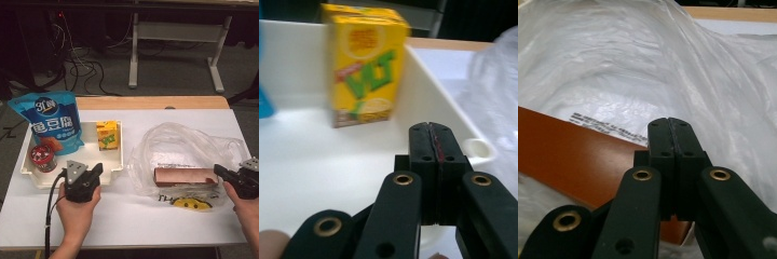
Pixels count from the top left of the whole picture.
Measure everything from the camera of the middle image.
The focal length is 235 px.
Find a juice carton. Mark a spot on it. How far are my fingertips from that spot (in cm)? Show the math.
Where the fingertips would meet: at (426, 143), depth ≈ 11.2 cm
Juice carton: at (365, 67), depth ≈ 20.5 cm
Ahead = object depth − fingertip depth = 20.5 − 11.2 = 9.3 cm
Right of the fingertips ≈ -4.5 cm
Down from the fingertips ≈ -6.1 cm
Distance = √(ahead² + right² + down²) = √(9.3² + (-4.5)² + (-6.1)²) = 12.0 cm
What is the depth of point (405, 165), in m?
0.088
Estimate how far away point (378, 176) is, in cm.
20.7
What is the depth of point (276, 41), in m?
0.217
